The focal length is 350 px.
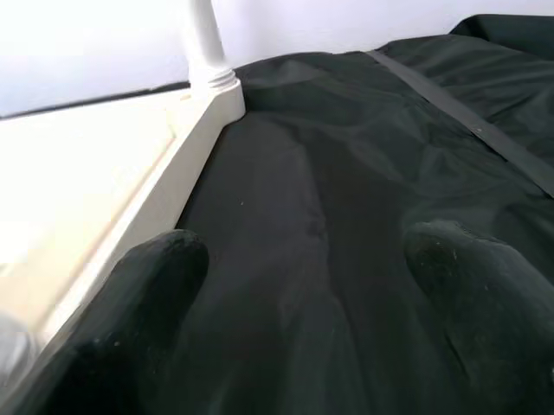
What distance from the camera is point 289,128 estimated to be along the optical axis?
0.33 m

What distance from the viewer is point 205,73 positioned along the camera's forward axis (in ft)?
1.16

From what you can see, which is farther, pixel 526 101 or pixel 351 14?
pixel 351 14

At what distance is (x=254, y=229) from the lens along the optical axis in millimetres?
206

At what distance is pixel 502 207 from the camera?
0.18 metres

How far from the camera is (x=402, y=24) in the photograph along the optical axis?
18.40 inches

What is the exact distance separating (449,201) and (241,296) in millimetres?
123

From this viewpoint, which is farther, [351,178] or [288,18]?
[288,18]

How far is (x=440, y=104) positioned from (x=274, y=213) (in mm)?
206

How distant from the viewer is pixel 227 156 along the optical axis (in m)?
0.31

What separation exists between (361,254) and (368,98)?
0.23m

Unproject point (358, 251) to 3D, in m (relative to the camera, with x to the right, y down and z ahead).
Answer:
(0.040, 0.024, 0.171)

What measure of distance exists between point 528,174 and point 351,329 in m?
0.15

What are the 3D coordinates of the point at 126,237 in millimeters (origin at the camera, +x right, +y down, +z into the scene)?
(-72, 17, 168)

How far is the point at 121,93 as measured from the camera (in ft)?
1.79

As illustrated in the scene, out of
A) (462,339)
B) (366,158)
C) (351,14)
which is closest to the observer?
(462,339)

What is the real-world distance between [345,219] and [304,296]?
5.8 centimetres

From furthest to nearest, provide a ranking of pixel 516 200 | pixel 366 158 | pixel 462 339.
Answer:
pixel 366 158, pixel 516 200, pixel 462 339

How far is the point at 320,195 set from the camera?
221 millimetres

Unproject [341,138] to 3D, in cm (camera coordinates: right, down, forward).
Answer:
(5.3, -5.2, 28.5)

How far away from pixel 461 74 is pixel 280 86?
20.4 centimetres

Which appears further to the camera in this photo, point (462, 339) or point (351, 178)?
point (351, 178)

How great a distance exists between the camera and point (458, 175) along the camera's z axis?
0.700 feet
